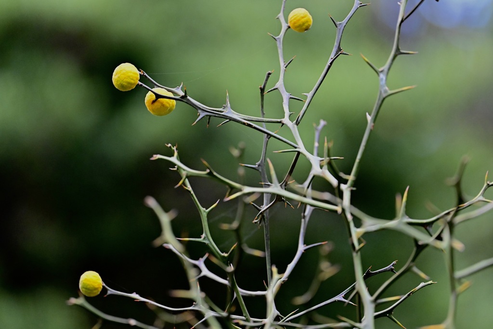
How far back from the lens is the yellow fruit at (160, 102)? -> about 81.7 centimetres
